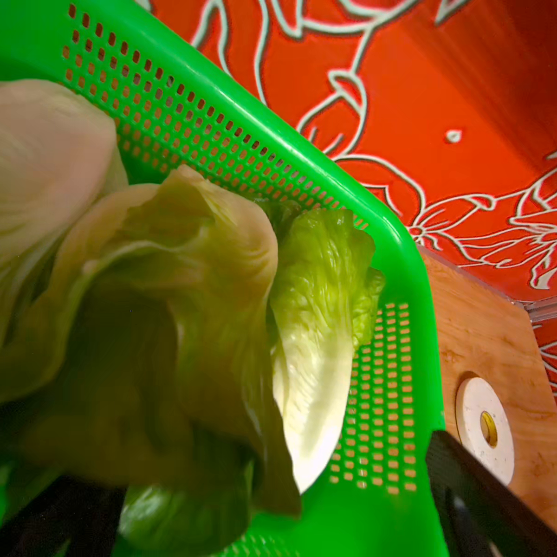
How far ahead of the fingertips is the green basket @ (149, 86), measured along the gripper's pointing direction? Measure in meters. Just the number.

0.17

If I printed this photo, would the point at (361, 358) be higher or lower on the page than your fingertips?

higher

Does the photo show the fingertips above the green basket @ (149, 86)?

no

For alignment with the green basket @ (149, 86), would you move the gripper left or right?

left

